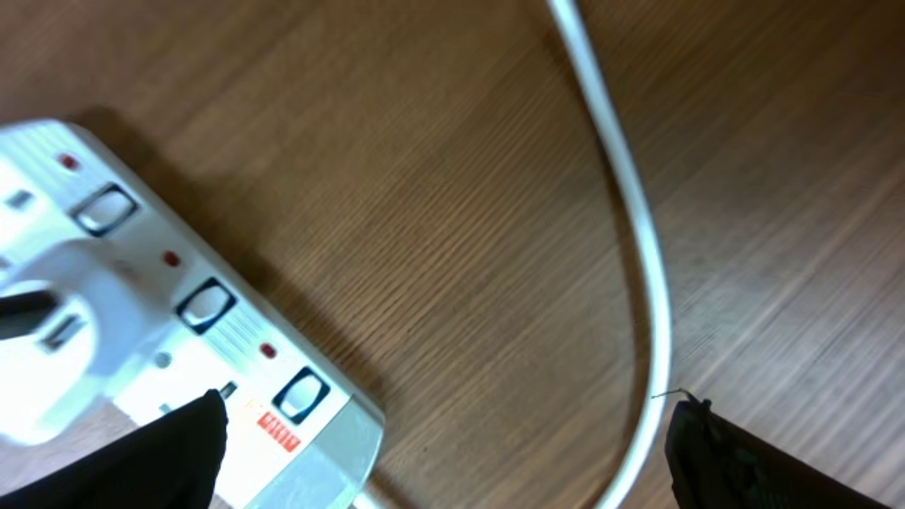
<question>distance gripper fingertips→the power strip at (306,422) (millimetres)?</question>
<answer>118 millimetres</answer>
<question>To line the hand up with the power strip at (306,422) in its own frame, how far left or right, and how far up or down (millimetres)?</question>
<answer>left by 59 millimetres / down by 72 millimetres</answer>
